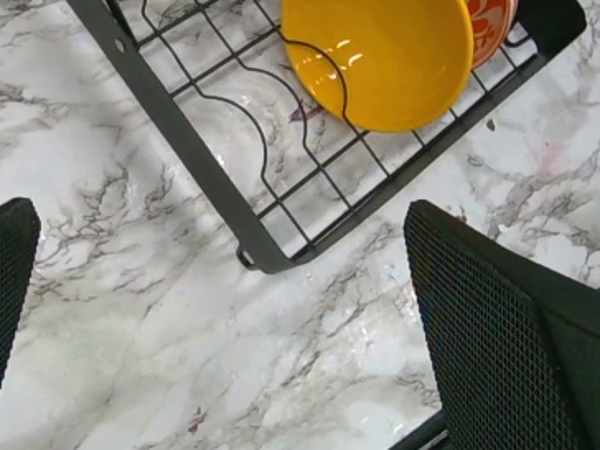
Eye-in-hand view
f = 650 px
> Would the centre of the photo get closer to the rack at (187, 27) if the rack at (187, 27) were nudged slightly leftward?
no
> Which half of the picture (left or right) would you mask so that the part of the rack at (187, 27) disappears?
left
